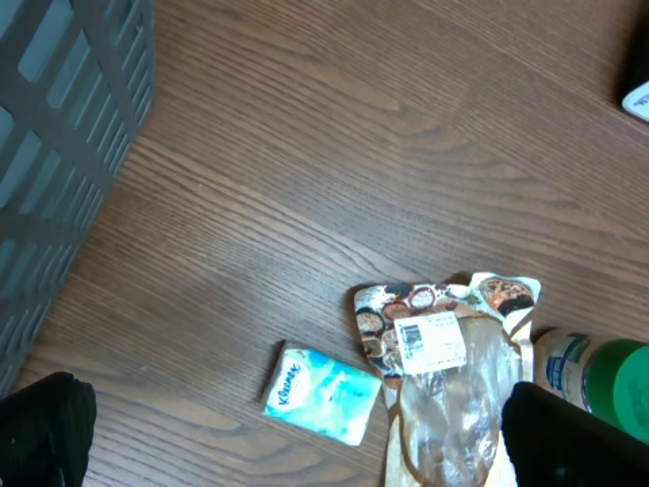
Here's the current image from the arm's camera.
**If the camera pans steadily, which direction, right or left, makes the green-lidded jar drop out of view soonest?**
Left

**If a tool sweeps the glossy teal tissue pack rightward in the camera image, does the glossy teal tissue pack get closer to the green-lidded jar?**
Yes

